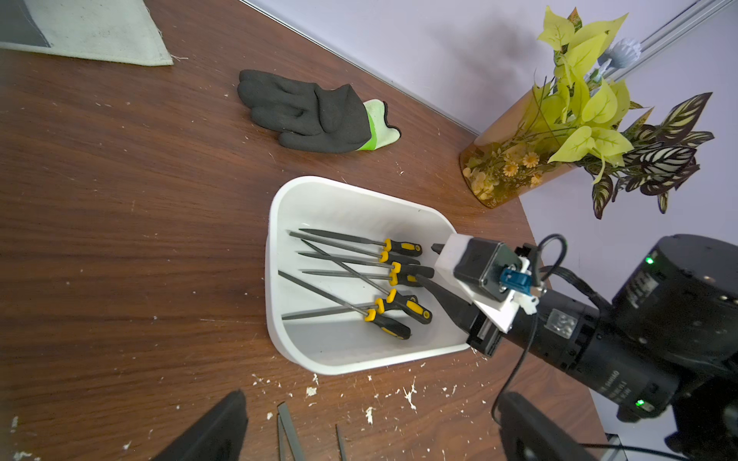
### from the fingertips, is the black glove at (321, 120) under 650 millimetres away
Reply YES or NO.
YES

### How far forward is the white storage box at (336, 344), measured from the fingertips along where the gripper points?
About 0.134 metres

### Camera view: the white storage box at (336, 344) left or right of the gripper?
Left

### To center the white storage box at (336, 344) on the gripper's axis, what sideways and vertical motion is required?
0.034 metres to the left, 0.113 metres down

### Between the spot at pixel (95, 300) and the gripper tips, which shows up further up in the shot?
The spot at pixel (95, 300)

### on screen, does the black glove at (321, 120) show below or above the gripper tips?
Above

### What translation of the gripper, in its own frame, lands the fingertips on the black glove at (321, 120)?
0.064 metres to the left, 0.076 metres up, 0.317 metres forward

